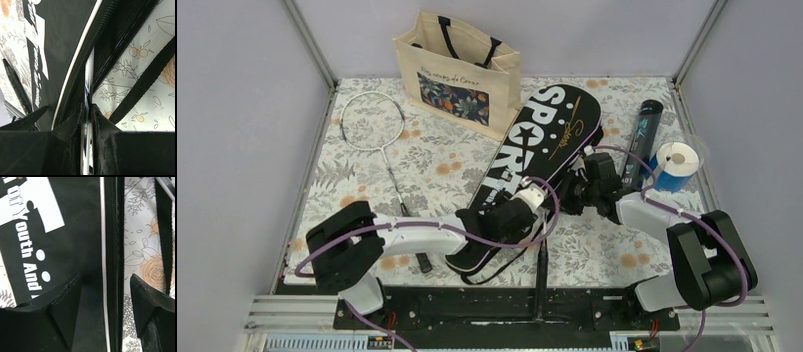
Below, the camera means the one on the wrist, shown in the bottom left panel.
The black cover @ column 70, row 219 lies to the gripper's left.
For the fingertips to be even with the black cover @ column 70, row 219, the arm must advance 3.9 centimetres.
